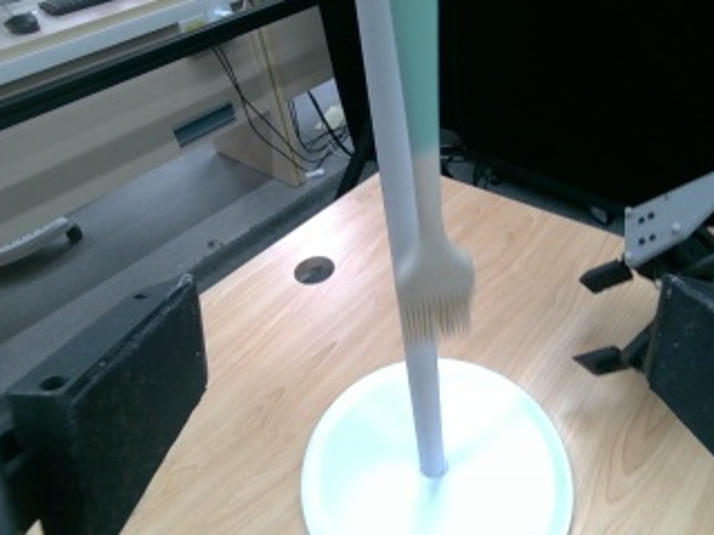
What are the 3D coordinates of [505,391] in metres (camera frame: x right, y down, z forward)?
(0.129, 0.108, 0.416)

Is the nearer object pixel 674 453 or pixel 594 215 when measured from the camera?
pixel 674 453

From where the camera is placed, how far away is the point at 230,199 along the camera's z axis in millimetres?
1865

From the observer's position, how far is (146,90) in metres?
1.357

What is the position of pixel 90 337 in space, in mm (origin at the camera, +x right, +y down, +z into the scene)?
(-39, 10, 72)

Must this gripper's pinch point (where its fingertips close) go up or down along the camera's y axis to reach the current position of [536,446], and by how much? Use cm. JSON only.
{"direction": "down", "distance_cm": 13.4}

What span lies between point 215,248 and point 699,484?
4.947ft

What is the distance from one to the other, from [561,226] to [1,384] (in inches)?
58.25

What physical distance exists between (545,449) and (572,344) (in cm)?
11.7

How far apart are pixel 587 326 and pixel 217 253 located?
4.440 feet

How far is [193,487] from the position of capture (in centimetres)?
40.8

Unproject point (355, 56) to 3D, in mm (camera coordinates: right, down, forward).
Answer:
(-3, -669, 1533)

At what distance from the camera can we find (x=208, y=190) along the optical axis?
6.352ft

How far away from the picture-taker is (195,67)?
4.683 feet

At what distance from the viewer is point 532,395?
0.419 m

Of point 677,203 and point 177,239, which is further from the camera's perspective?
point 177,239

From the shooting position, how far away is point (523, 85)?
1.412 metres

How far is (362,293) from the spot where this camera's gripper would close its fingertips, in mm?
434

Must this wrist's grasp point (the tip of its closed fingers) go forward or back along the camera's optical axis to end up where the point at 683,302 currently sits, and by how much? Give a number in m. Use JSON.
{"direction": "back", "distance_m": 0.029}

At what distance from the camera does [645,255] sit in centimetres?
31.2

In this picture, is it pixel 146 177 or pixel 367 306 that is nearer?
pixel 367 306

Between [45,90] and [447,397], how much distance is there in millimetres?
924

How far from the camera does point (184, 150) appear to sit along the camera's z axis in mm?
1517

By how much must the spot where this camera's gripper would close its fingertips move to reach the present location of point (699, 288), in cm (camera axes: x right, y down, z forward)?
(4.7, -0.4, -3.0)

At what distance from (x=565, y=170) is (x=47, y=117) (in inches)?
56.86

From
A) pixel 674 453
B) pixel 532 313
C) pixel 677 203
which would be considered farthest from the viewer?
pixel 532 313

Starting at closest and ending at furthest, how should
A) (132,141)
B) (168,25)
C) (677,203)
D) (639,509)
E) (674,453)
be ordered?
(677,203), (639,509), (674,453), (168,25), (132,141)
